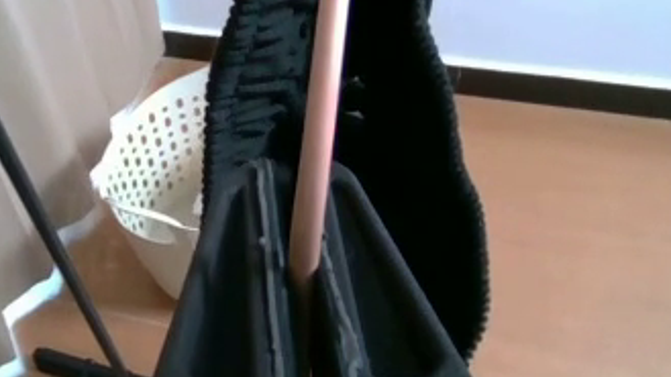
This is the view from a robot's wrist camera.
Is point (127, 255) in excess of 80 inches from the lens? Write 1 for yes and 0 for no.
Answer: 0
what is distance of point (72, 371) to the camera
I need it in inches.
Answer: 49.5 inches
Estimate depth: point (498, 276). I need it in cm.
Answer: 144.6 centimetres
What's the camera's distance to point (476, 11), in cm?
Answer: 165.6 centimetres
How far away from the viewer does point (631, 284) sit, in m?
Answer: 1.440 metres
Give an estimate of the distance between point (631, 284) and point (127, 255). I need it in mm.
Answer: 1070 millimetres
